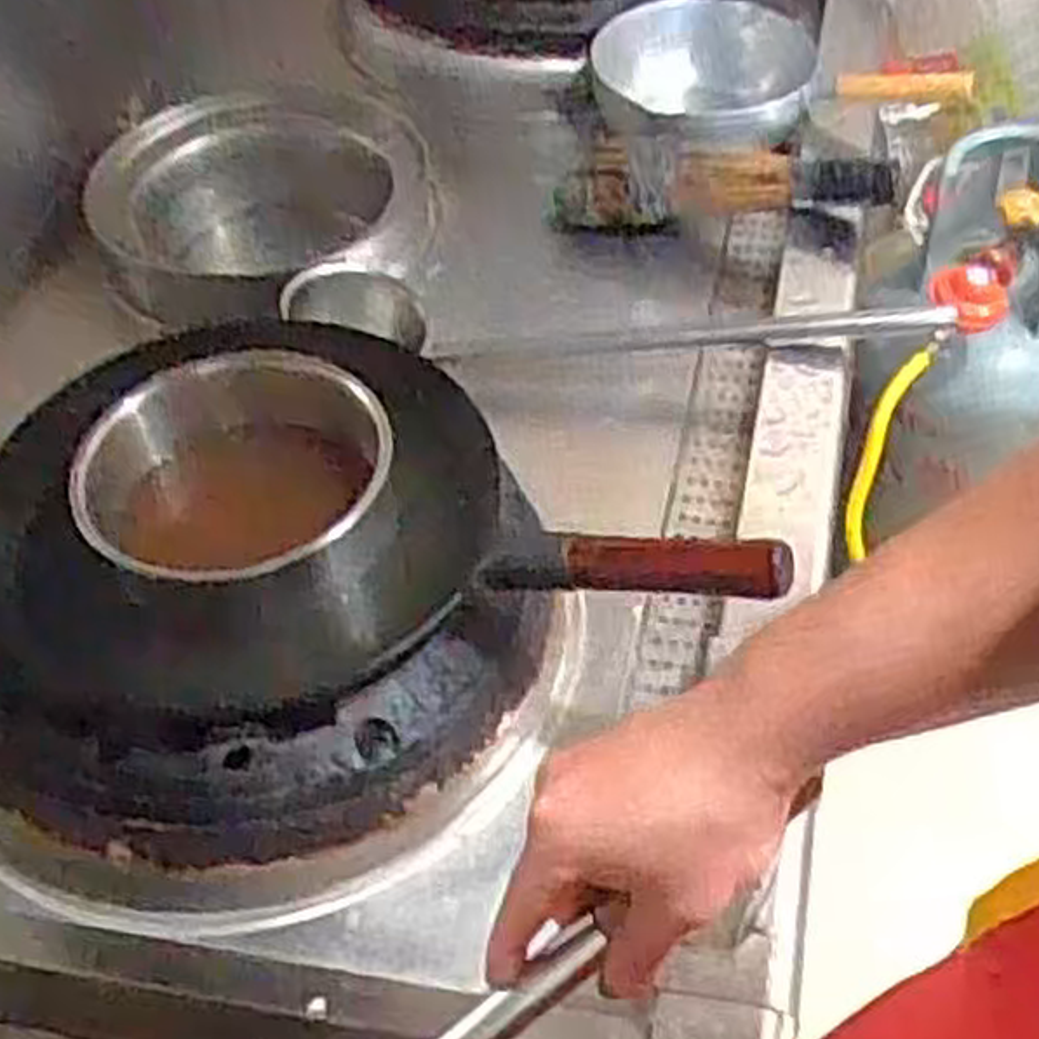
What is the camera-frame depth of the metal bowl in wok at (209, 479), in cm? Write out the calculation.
Edge pixels: (68, 469), (390, 469)
Actual size across the line of sight ≈ 21.6 cm
Size in the image = 390 - 68 = 322 px
Focal length ≈ 1320 px
Depth = focal length · actual size / size in the image = 1320 · 21.6 / 322 = 88.5 cm
